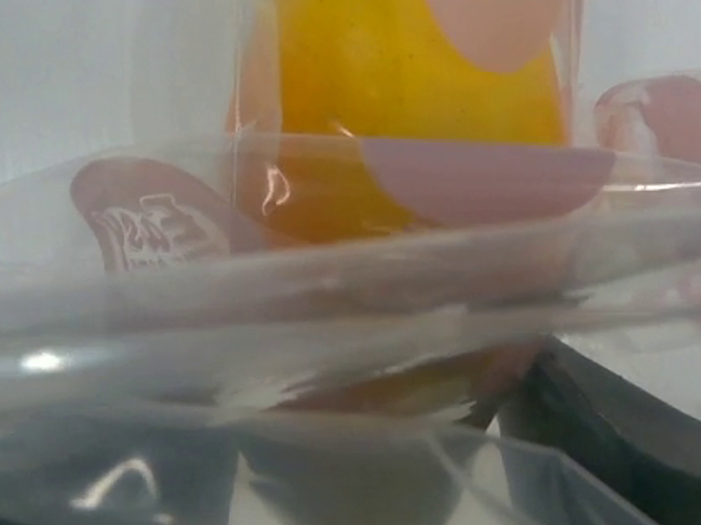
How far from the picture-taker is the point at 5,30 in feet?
0.83

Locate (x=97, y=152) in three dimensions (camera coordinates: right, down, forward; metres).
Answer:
(-0.101, -0.044, 0.266)

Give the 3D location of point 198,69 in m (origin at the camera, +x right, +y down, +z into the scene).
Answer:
(-0.062, -0.079, 0.267)

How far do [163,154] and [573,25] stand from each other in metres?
0.18

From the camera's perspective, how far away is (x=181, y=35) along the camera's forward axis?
0.26 m

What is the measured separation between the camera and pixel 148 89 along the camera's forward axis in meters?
0.26

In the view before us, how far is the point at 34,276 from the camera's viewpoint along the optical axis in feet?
0.92

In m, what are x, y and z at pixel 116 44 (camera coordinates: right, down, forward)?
(-0.092, -0.086, 0.257)

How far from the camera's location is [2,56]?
25.5 centimetres

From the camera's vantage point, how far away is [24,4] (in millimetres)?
252

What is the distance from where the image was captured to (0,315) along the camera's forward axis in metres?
0.28

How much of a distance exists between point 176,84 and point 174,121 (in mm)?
15

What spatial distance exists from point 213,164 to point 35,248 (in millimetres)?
81

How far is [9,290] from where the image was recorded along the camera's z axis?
281 mm

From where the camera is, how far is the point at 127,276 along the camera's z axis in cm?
28.3
